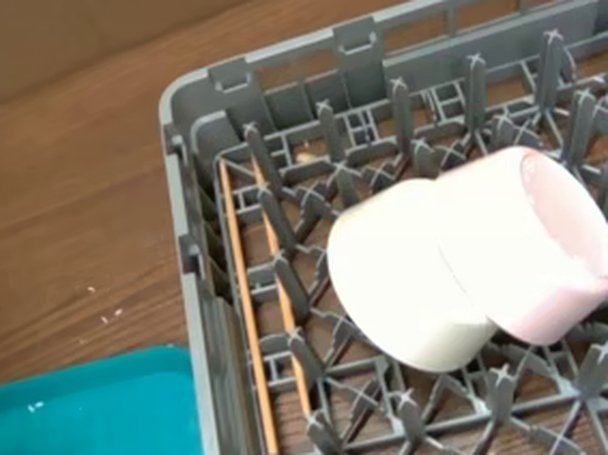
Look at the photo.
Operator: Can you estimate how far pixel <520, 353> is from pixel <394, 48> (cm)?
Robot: 24cm
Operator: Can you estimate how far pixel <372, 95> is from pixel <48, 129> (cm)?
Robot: 32cm
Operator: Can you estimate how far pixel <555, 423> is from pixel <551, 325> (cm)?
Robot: 8cm
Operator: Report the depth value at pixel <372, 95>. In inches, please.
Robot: 22in
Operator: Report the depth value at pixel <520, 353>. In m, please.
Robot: 0.45m
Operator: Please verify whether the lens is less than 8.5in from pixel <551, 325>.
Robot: nope
